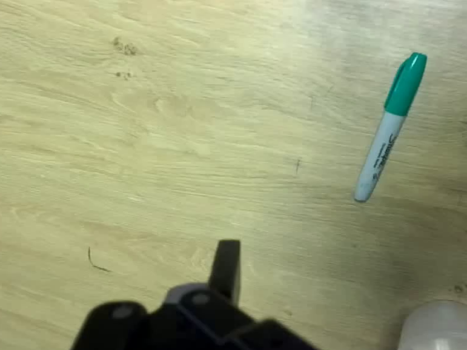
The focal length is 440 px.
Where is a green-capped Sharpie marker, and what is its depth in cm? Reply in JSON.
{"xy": [388, 129], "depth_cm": 38.6}
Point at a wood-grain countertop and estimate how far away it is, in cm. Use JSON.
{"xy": [88, 181], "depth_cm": 50.5}
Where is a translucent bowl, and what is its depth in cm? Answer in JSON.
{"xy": [444, 330], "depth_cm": 41.5}
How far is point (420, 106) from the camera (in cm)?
38.6
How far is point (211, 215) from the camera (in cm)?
48.4
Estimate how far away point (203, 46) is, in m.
0.411
